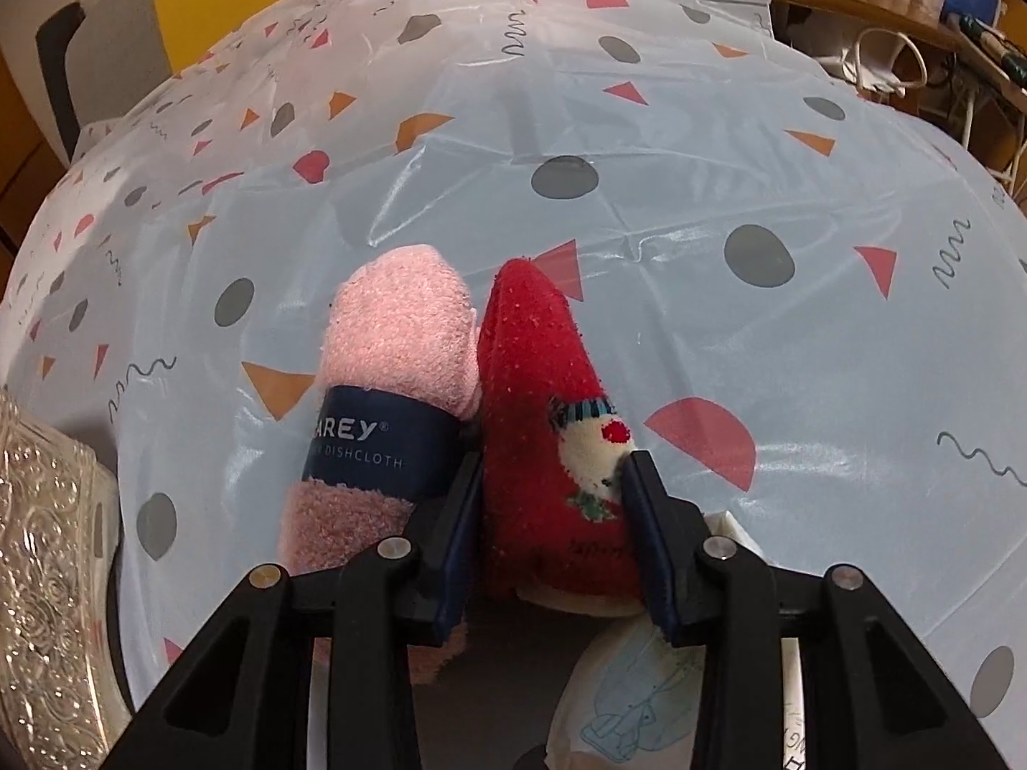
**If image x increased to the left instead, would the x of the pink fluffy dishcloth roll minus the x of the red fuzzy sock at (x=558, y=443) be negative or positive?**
Positive

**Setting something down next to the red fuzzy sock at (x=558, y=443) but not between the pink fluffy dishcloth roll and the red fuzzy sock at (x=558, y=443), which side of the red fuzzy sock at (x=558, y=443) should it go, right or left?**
Right

